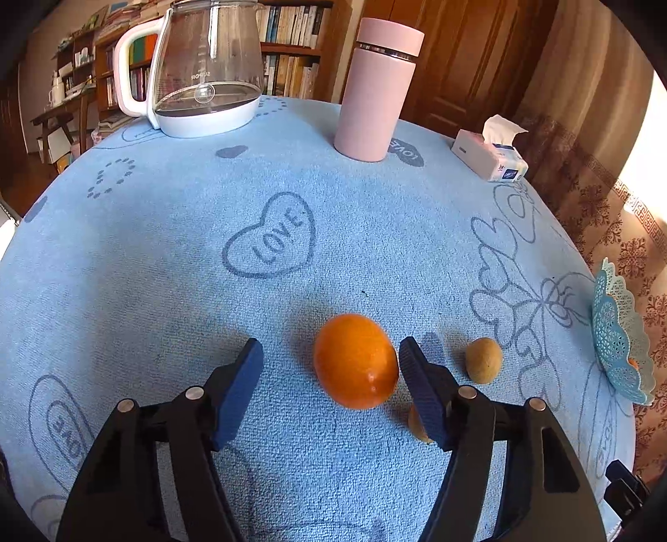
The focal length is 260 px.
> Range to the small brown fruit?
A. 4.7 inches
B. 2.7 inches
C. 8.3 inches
A
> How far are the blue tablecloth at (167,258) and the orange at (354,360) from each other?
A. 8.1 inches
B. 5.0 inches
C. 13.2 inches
B
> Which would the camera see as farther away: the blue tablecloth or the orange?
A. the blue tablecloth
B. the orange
A
